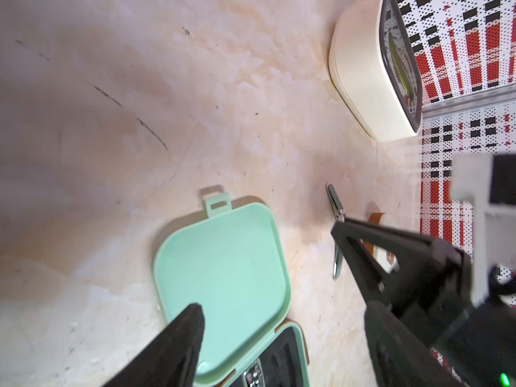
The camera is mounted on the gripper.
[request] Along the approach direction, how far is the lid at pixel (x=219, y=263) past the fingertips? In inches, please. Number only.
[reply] 2.5
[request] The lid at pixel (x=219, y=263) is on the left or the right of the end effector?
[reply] left
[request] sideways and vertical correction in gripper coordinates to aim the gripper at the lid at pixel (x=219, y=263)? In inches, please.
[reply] left: 1.9; down: 1.4
